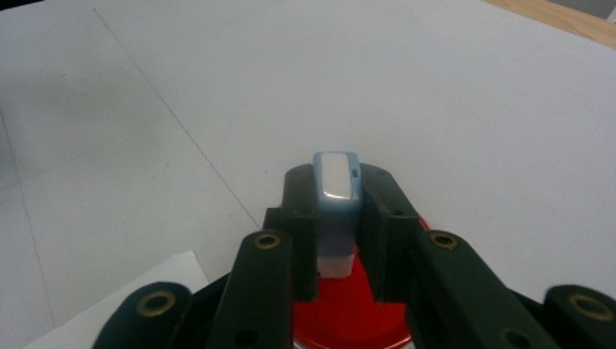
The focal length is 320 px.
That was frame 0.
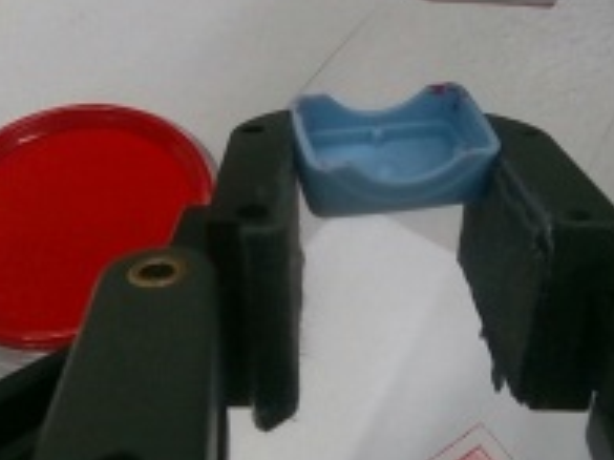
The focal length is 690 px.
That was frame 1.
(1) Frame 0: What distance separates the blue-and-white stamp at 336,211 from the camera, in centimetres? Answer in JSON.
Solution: {"estimate_cm": 8.9}
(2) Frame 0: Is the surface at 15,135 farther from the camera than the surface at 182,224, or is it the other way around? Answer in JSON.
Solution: {"estimate": "surface at 15,135"}
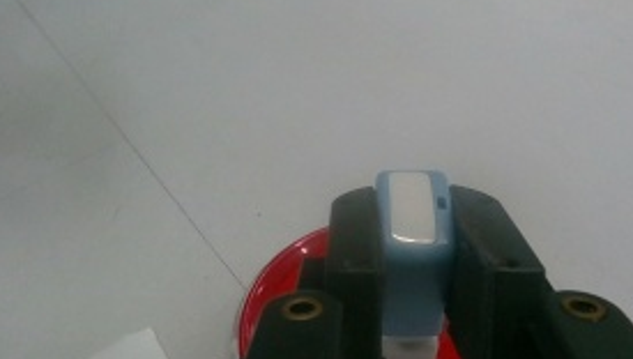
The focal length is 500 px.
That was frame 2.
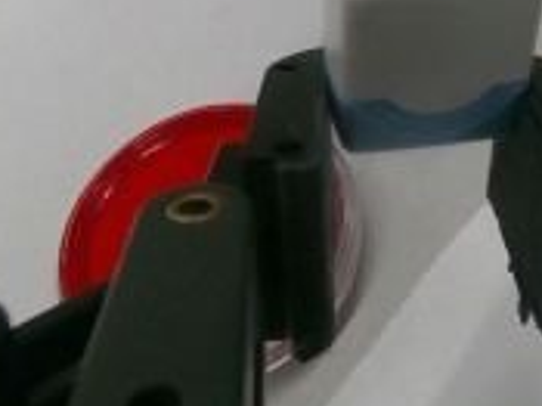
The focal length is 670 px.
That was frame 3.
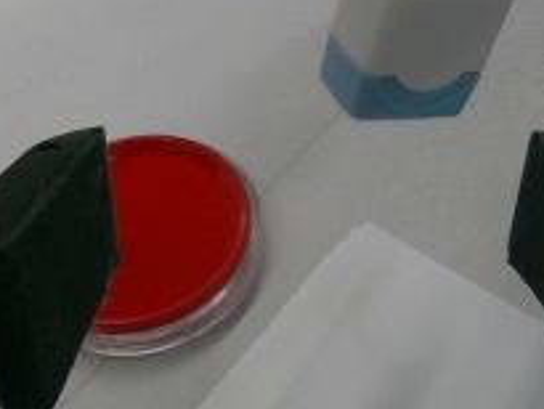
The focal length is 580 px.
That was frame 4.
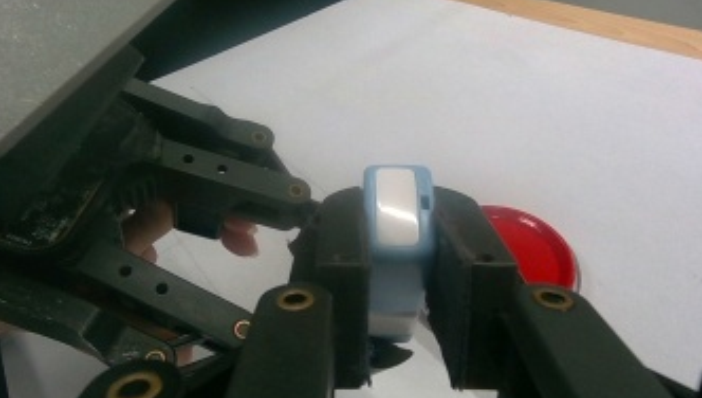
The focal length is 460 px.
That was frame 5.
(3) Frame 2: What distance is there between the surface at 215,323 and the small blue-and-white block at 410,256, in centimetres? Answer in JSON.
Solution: {"estimate_cm": 10.2}
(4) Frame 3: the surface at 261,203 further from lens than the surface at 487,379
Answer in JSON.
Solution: {"estimate": false}
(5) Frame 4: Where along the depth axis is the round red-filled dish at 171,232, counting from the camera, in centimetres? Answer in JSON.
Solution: {"estimate_cm": 18.7}
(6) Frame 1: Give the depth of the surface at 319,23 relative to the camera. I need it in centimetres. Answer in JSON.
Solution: {"estimate_cm": 24.5}
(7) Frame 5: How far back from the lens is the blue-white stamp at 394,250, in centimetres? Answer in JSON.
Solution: {"estimate_cm": 9.0}
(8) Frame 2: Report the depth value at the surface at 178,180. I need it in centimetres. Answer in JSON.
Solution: {"estimate_cm": 21.9}
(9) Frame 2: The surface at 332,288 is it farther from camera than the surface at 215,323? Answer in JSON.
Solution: {"estimate": false}
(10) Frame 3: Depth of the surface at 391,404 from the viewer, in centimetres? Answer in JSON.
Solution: {"estimate_cm": 15.1}
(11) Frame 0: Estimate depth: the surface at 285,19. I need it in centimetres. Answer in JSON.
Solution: {"estimate_cm": 28.5}
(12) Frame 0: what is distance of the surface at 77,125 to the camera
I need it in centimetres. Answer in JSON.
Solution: {"estimate_cm": 20.5}
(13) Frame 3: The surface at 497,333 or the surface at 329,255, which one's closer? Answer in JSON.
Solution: {"estimate": "surface at 329,255"}
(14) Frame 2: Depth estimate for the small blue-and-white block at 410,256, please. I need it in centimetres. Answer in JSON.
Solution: {"estimate_cm": 8.7}
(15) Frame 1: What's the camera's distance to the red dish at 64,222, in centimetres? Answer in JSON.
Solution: {"estimate_cm": 18.3}
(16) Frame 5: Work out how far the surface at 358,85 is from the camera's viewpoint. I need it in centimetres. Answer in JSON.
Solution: {"estimate_cm": 40.7}
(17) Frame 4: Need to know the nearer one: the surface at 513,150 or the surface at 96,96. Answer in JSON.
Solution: {"estimate": "surface at 513,150"}
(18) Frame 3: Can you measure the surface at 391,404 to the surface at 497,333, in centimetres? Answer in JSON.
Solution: {"estimate_cm": 2.9}
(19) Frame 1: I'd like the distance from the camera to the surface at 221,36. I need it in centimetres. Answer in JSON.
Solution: {"estimate_cm": 24.1}
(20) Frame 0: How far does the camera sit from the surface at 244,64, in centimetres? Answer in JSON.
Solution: {"estimate_cm": 24.2}
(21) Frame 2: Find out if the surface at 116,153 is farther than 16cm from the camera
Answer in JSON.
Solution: {"estimate": true}
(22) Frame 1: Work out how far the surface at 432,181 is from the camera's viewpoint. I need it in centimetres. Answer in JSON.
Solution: {"estimate_cm": 8.9}
